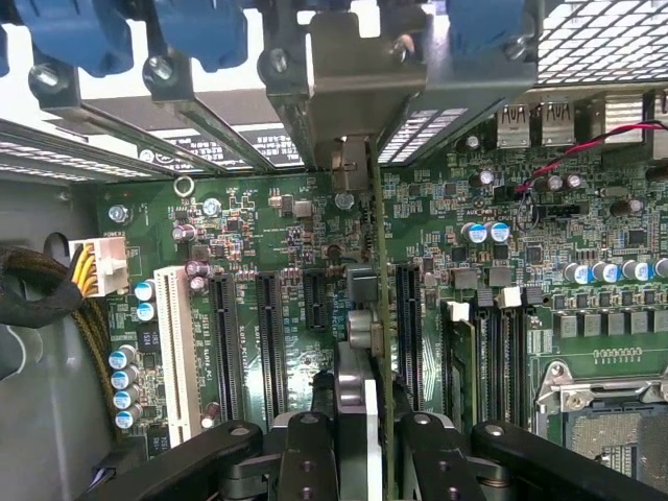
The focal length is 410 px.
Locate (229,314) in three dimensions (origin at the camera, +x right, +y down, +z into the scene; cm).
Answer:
(-4.6, 2.6, 18.2)

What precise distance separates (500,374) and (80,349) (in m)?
0.186

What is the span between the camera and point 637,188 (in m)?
0.180

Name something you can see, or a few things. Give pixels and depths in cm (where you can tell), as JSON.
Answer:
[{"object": "gpu", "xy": [382, 302]}, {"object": "green motherboard", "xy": [261, 230], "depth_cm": 18.2}]

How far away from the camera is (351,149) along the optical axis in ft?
0.386

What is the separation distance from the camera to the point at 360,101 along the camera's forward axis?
79 mm

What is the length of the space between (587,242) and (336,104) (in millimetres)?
153

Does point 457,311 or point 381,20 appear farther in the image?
point 457,311

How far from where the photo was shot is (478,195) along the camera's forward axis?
0.591 feet

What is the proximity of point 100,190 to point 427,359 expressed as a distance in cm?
16.4

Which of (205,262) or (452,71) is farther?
(205,262)

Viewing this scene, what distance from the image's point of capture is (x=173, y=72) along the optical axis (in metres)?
0.071

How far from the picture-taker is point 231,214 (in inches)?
7.13

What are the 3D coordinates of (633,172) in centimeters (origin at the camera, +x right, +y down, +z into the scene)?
(13.2, -3.6, 17.9)

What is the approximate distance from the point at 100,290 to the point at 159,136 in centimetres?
8.7

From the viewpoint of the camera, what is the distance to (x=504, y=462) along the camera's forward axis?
0.299ft

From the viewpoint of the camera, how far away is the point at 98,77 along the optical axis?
0.222 ft

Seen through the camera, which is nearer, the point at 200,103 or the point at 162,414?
the point at 200,103
